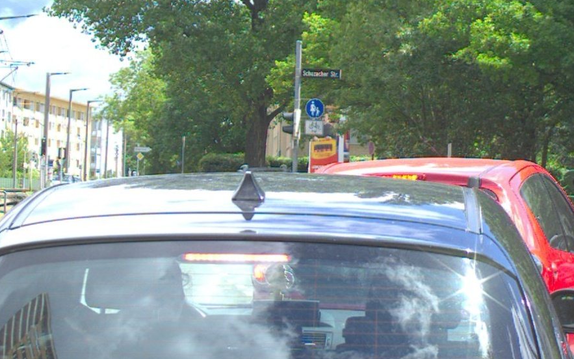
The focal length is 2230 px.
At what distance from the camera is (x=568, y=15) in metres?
44.4

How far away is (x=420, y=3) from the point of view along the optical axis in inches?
2007

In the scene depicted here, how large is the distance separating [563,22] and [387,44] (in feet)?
28.8

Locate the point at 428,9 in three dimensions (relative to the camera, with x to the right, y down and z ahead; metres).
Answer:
(3.21, -3.83, 50.63)

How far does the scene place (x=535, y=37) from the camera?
43.3 metres

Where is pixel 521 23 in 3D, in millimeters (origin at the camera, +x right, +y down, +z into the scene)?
(4630, -3081, 44200)

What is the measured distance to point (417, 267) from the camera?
4382mm

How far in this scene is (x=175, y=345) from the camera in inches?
226

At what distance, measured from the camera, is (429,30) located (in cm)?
4684

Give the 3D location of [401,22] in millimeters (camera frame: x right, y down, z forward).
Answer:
(2493, -3384, 48447)

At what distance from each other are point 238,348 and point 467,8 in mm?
40285

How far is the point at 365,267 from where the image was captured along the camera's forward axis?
441 cm

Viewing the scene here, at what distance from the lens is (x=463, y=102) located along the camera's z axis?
50896 millimetres

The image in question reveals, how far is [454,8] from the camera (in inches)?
1781
